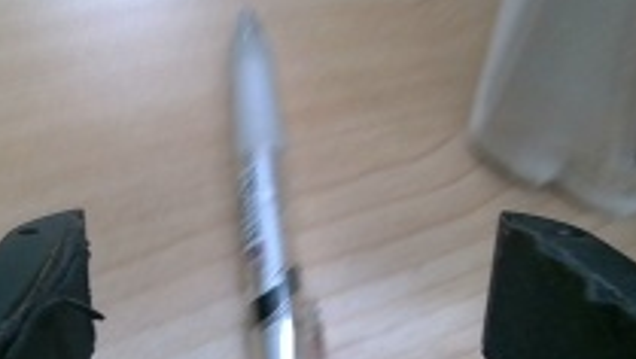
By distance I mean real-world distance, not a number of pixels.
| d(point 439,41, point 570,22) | 0.075 meters |
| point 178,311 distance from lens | 0.141 meters |
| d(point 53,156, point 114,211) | 0.024 meters |
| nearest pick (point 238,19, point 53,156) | point 53,156 |
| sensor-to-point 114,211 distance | 0.154 meters |
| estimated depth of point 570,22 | 0.134 meters |
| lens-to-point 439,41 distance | 0.207 meters |
